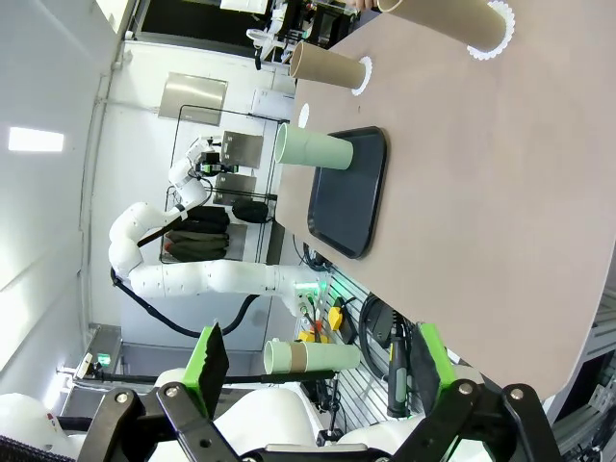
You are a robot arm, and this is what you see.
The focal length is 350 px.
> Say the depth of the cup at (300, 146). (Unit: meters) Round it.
0.69 m.
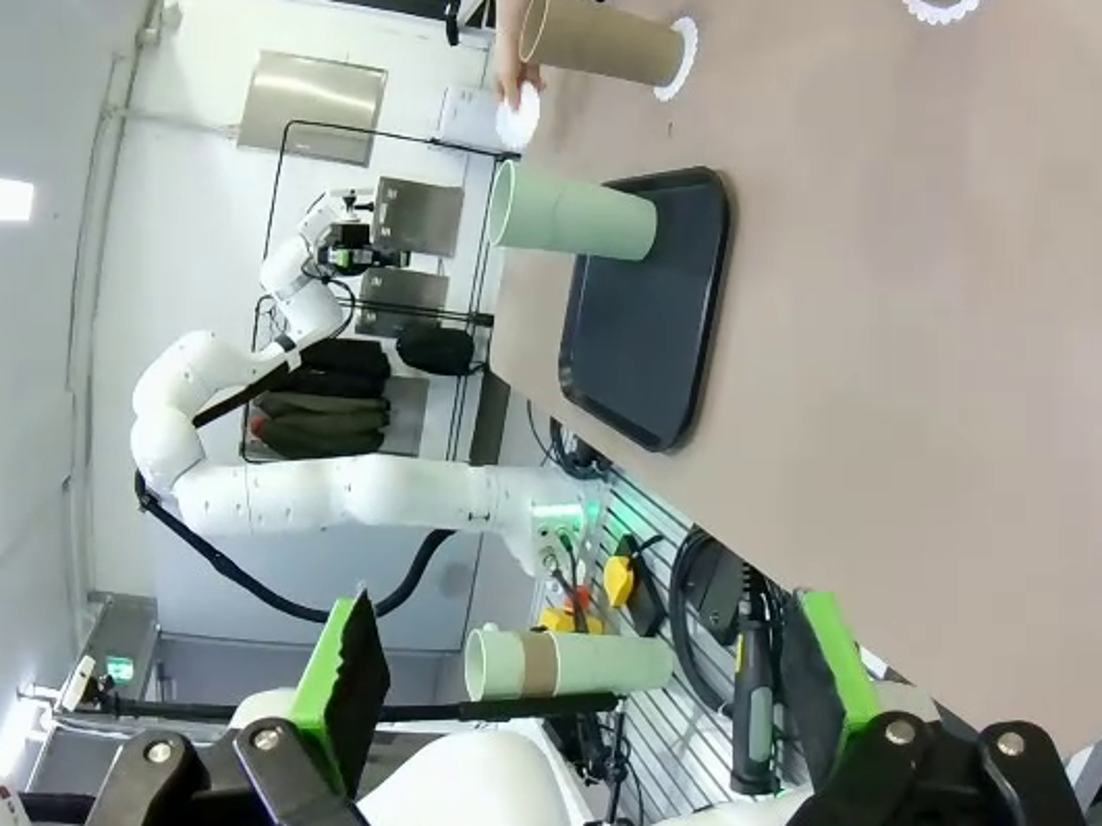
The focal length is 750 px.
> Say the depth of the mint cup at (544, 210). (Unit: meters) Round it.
0.69 m.
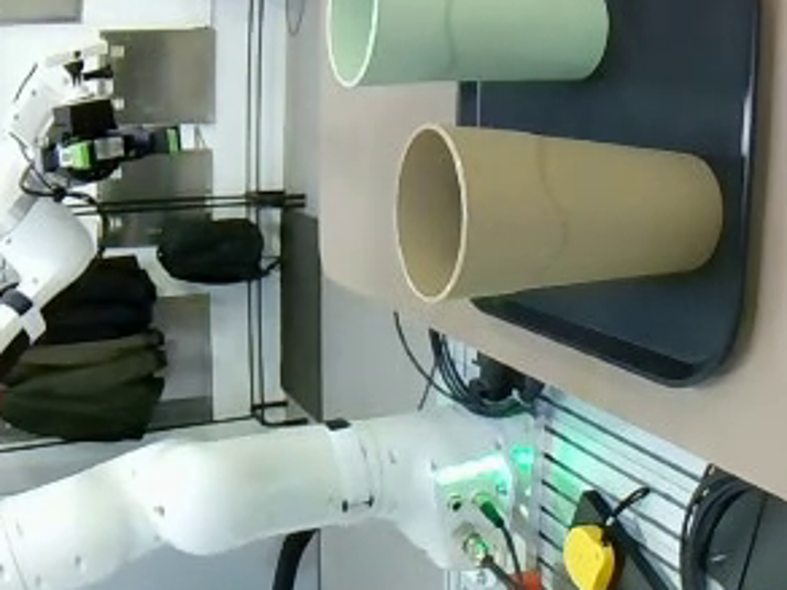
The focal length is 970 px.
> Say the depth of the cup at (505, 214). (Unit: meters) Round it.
0.43 m.
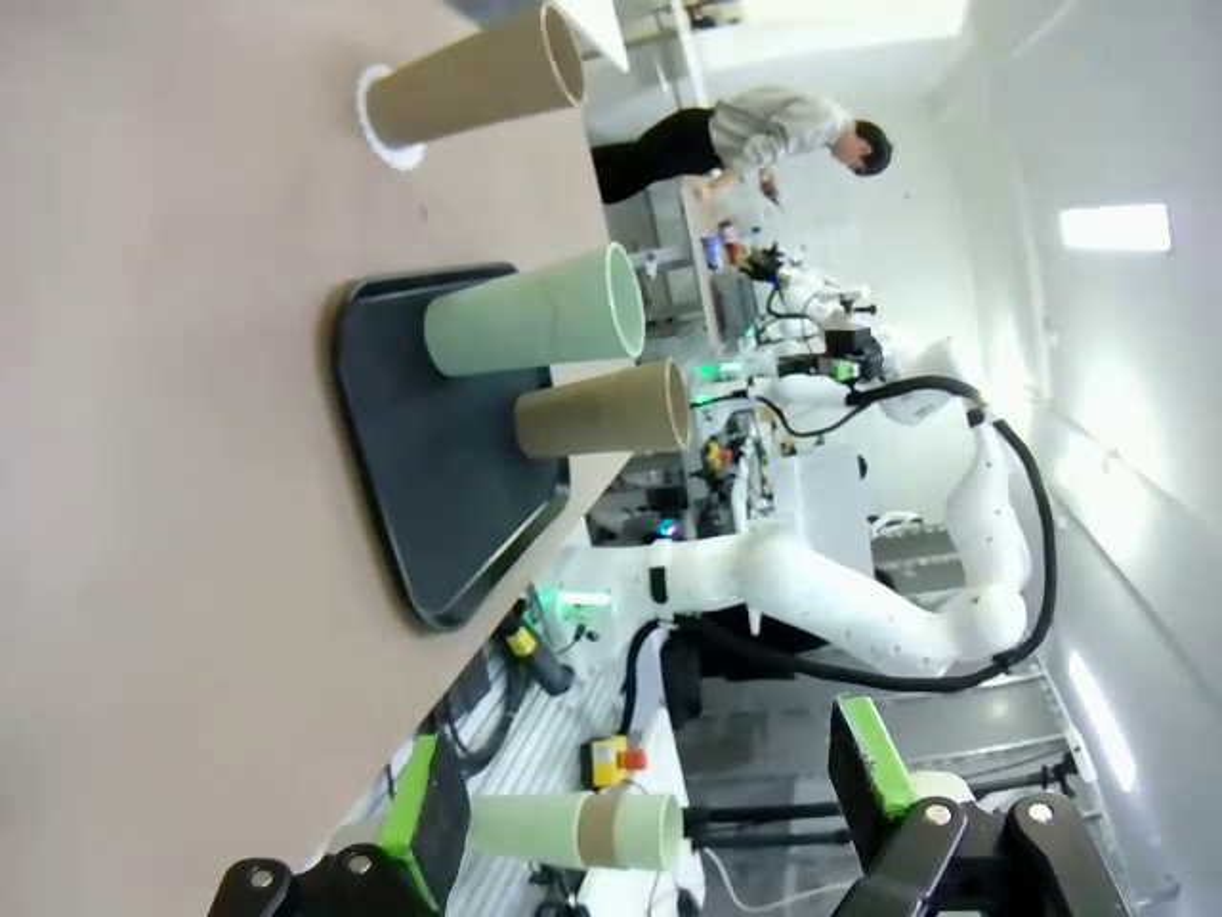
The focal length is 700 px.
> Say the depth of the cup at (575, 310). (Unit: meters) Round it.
0.48 m.
